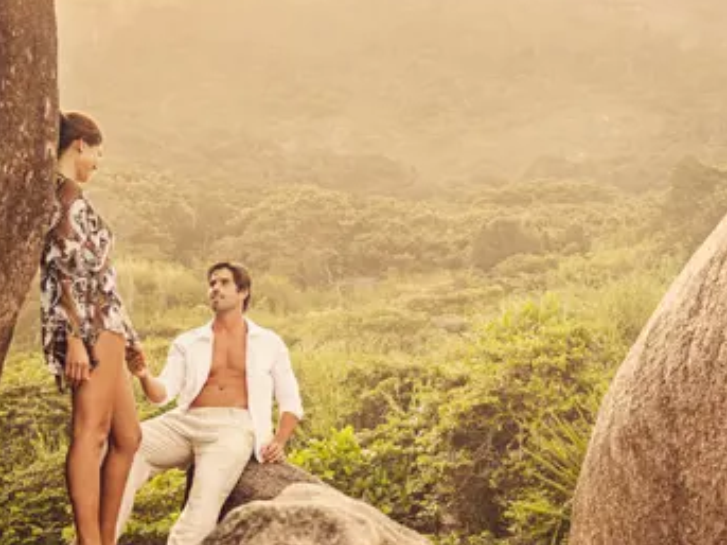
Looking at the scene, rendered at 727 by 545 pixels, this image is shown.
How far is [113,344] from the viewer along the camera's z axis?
3136 millimetres

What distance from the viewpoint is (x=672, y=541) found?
2.47m

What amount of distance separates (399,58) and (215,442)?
40572 millimetres

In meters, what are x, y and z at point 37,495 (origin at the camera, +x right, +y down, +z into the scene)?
(-2.05, 1.42, 6.44)

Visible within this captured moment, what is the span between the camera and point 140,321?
1382 cm

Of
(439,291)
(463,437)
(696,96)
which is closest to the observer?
(463,437)

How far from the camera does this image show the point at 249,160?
101 ft

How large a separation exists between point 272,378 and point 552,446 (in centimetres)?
170

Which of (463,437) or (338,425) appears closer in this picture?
(463,437)

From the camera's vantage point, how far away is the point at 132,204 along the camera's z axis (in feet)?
68.5

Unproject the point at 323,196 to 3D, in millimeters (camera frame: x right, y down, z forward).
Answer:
(-895, -1762, 23428)

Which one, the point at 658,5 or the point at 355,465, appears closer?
the point at 355,465

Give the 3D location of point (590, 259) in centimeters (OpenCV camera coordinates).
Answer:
(372, -22, 1581)

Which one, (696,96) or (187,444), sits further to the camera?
(696,96)

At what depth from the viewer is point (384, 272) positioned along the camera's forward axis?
18628 millimetres

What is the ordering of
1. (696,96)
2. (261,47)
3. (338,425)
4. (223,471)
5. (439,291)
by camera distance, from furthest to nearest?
(261,47) → (696,96) → (439,291) → (338,425) → (223,471)

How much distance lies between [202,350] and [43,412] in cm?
433

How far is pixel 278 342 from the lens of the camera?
4537 mm

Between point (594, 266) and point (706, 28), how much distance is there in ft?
116

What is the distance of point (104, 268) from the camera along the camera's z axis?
308cm

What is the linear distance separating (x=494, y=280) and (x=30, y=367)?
8314mm

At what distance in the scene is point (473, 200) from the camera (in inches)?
1008

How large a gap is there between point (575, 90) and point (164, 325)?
29.8 m
